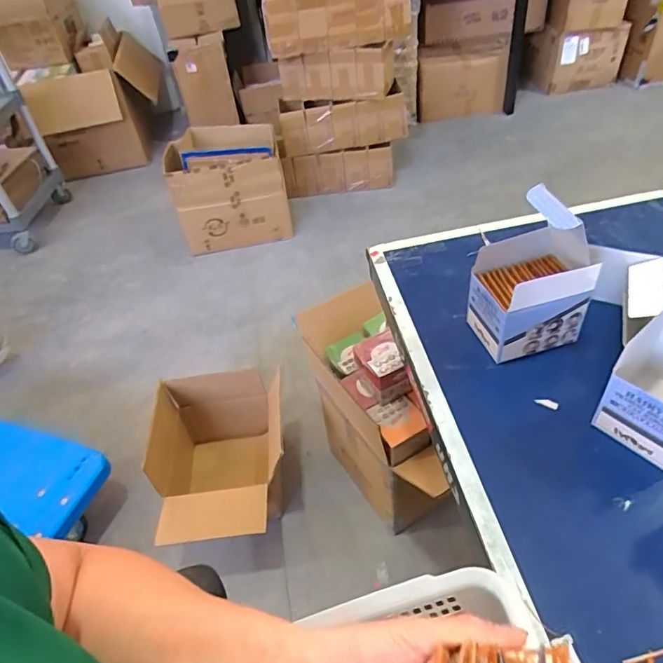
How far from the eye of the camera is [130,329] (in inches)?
76.26

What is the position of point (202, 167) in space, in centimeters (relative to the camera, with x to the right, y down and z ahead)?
(-52.2, -66.4, 202.7)

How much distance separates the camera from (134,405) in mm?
1655

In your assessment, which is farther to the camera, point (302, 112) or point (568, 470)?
point (302, 112)

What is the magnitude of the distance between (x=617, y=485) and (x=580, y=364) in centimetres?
14.4

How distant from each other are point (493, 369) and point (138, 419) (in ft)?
4.375

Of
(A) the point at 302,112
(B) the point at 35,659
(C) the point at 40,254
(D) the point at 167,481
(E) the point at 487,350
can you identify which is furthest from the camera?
(C) the point at 40,254

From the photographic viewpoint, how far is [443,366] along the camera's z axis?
22.41 inches

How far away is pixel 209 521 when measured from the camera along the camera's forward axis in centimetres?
111.3

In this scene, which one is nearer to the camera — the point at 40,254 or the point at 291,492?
the point at 291,492

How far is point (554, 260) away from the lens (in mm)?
571

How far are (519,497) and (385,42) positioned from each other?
214.0 cm

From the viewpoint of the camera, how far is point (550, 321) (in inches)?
21.08

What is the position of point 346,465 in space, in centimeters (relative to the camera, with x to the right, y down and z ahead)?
(3.8, 34.2, 127.1)

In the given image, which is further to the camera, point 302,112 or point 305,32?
point 302,112

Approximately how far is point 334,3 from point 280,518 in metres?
1.858

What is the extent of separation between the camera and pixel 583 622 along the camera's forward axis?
0.374 metres

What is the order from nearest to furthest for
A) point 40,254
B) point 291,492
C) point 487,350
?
point 487,350 → point 291,492 → point 40,254

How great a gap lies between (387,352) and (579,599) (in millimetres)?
631

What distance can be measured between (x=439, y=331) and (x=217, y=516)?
2.489 ft

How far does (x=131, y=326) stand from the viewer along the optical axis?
1.939 metres

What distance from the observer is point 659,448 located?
0.450 m

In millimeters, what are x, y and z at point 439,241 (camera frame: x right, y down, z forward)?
(162, -135, 750)
